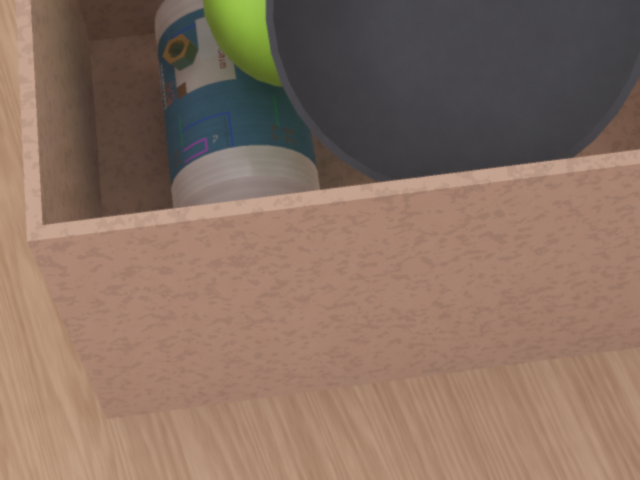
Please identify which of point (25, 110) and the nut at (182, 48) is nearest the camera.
That's point (25, 110).
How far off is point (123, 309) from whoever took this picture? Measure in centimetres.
The camera is 49.3 cm from point (123, 309).
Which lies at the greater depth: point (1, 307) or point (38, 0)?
My answer is point (1, 307).
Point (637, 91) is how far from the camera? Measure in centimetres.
It's 65.8 cm away.
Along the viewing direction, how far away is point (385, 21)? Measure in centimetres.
I'd say 53.0 cm.
